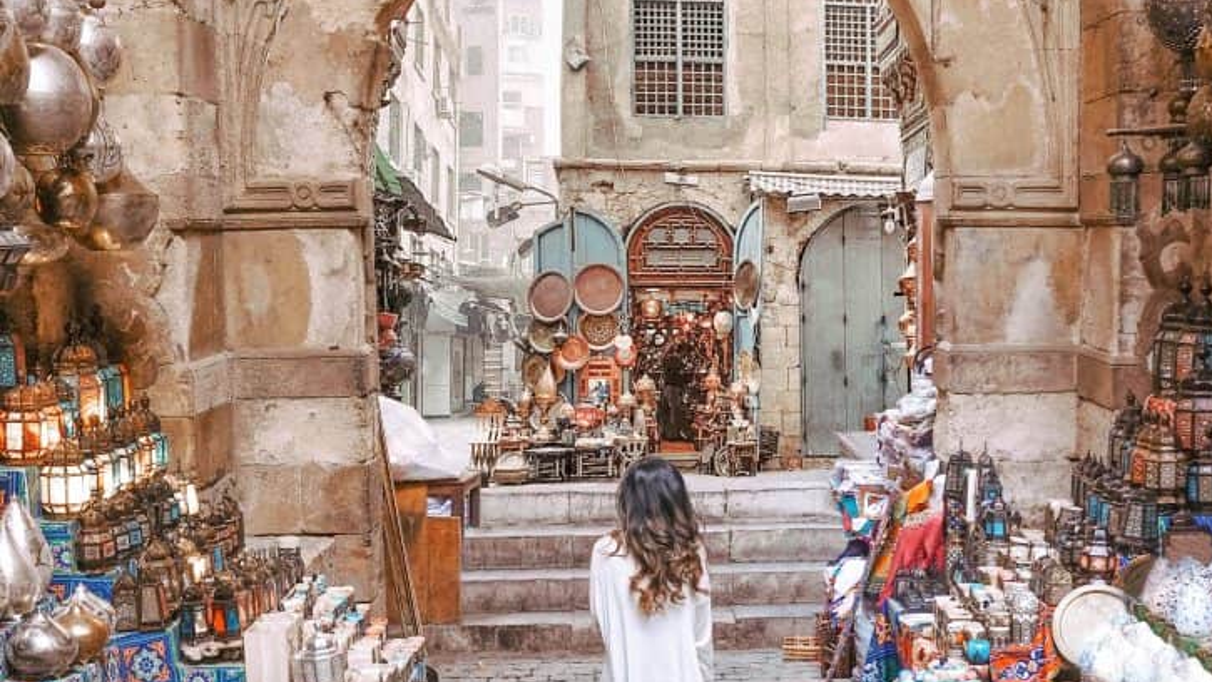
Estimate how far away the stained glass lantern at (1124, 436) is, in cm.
642.2
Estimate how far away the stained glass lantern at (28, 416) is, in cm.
551.2
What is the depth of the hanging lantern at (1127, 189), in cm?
674.6
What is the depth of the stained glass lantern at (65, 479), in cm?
540.6
